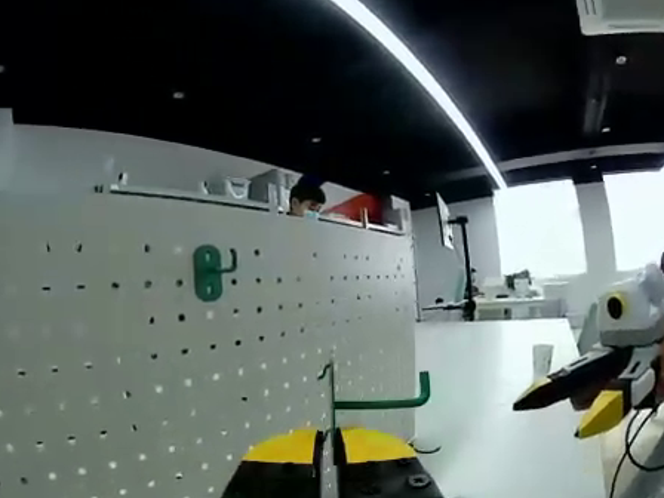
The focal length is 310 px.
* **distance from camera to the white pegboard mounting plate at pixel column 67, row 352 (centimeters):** 14
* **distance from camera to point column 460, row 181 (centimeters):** 505
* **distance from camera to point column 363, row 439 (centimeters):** 9
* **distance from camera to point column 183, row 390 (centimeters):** 20
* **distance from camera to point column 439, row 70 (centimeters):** 253
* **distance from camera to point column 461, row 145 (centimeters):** 398
